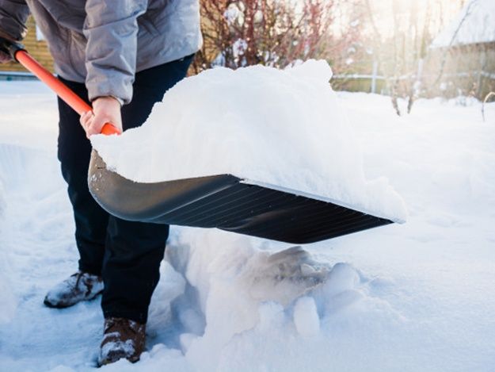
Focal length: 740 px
From where the camera stands, is the black trousers or the spot at pixel 469,307 closer?
the spot at pixel 469,307
From where the camera stands, is the spot at pixel 238,159 or the shovel shaft closer?
the spot at pixel 238,159
From where the camera stands, is the brown boot seen at 74,290 or the spot at pixel 337,162 closer?
the spot at pixel 337,162
Along the viewing direction, how far away is the spot at pixel 108,275? (Unit: metres)
2.24m
how far the spot at pixel 469,307 from the brown boot seen at 74,290
(Unit: metres)
1.36m
Please compute the straight-line distance between the black trousers seen at 110,232 and the shovel shaft seen at 59,88. (Unit: metres)
0.46m
What's the as-the-crow-flies distance from the spot at pixel 337,162 to the spot at pixel 238,159? (Unit: metres)
0.32m
